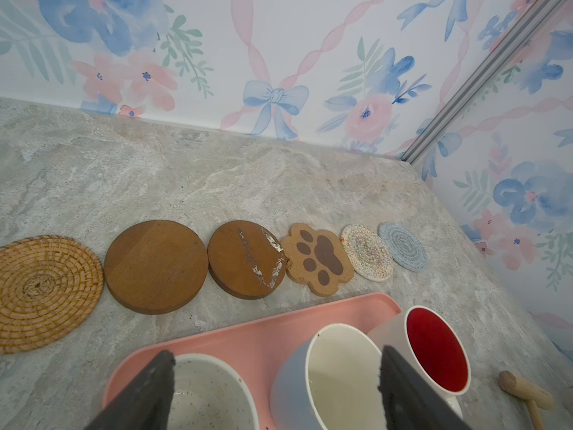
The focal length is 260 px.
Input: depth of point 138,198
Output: 32.8 cm.
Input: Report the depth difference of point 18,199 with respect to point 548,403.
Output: -12.5 cm.
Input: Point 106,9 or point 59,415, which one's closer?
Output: Point 59,415.
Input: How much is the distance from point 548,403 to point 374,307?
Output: 28.6 cm.
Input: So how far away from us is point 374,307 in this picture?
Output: 37.6 cm.
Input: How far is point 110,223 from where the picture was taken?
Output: 29.4 cm.
